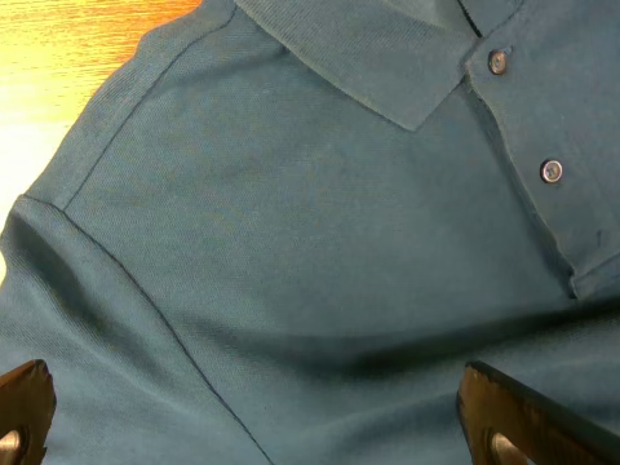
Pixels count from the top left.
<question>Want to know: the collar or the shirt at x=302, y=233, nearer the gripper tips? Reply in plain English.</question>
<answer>The shirt — that one's closer.</answer>
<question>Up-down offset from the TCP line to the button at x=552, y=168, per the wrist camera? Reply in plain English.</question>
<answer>Should be 17 mm up.</answer>
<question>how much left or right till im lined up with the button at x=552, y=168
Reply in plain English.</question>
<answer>I'd say 130 mm right.</answer>
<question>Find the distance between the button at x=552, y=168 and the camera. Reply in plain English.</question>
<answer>Looks like 183 mm.</answer>
